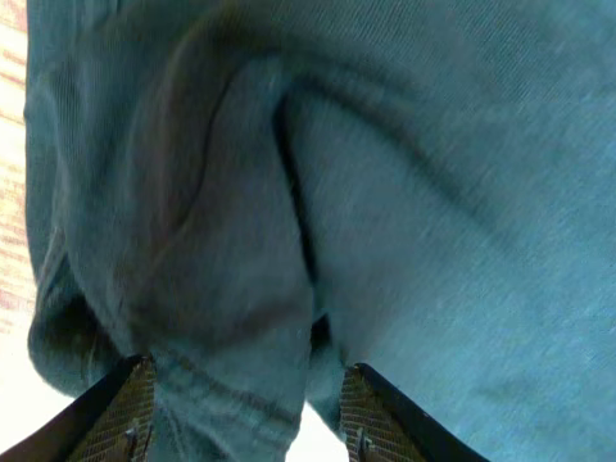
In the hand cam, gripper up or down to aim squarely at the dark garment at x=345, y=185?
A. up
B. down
A
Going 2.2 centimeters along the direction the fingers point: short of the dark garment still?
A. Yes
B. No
A
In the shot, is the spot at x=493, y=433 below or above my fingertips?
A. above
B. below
B
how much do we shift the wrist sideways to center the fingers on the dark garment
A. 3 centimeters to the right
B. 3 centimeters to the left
A
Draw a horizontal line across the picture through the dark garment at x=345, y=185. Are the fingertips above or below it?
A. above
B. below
B
